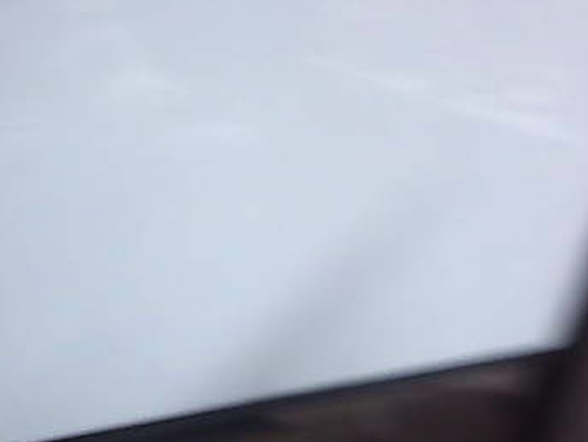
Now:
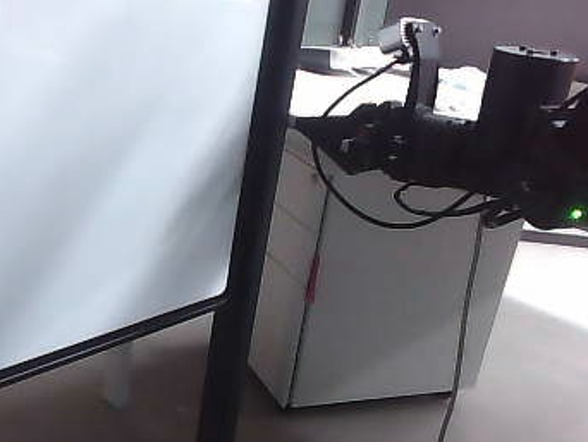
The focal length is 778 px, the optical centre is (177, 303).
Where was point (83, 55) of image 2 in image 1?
[457, 82]
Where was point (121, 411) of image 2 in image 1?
out of view
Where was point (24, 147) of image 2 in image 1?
[383, 171]
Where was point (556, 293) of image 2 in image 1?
out of view
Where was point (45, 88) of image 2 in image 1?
[413, 114]
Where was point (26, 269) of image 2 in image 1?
[360, 293]
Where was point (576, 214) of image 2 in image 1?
out of view
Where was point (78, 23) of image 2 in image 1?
[459, 49]
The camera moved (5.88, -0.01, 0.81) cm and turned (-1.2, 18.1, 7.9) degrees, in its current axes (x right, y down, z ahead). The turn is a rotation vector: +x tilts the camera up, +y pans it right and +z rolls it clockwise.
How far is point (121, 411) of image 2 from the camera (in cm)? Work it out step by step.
Same point in image 1: out of view, so can't triangulate
Depth by eye: about 186.7 cm
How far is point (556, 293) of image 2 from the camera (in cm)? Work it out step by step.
Same point in image 1: out of view, so can't triangulate
Depth by eye: about 268.5 cm
